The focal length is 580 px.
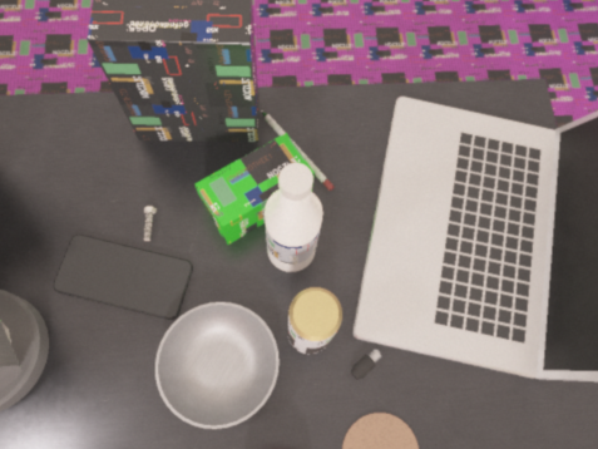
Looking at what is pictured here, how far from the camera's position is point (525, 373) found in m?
0.686

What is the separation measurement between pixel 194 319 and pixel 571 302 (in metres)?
0.436

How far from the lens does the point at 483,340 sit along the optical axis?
27.41 inches

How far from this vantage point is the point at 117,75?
62.6cm

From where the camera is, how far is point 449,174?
2.497 ft

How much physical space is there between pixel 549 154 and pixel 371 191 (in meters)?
0.250

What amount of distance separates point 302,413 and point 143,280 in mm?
244

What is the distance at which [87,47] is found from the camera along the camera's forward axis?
1.683 meters

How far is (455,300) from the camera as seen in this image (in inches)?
27.92

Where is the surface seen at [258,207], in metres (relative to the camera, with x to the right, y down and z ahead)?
(-0.046, -0.020, 0.680)

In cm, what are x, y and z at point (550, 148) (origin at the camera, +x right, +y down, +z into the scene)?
(34.3, -10.3, 77.8)

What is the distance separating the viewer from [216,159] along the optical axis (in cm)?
77.1

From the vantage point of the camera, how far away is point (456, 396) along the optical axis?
2.255 feet

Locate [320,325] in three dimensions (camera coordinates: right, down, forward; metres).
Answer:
(0.021, 0.098, 0.575)

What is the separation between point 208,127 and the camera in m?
0.739
